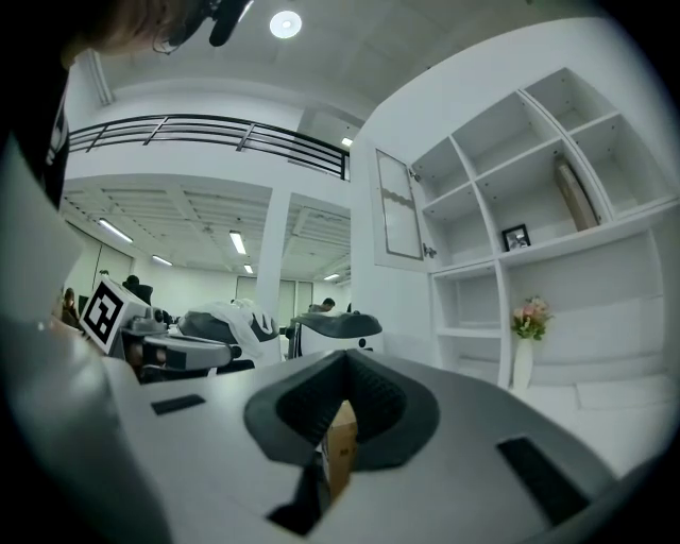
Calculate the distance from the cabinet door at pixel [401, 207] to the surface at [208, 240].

approx. 4.55 meters

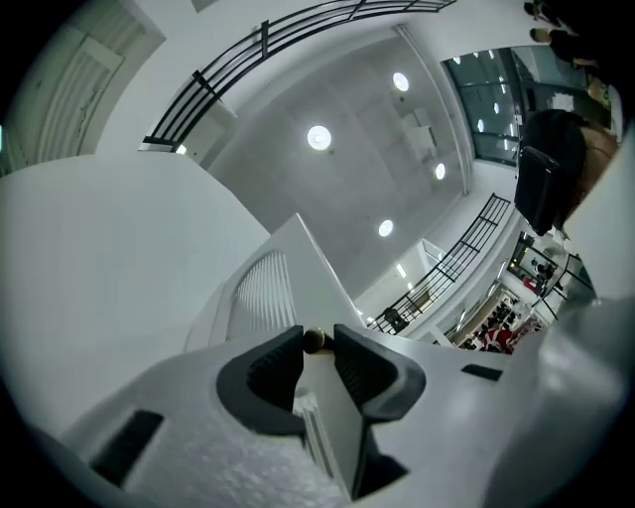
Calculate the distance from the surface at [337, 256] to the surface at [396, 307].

approx. 2.88 meters

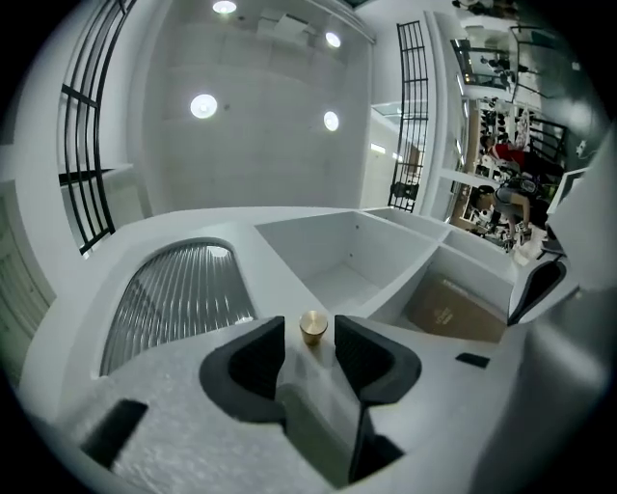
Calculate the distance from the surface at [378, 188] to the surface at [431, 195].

approx. 2.88 meters

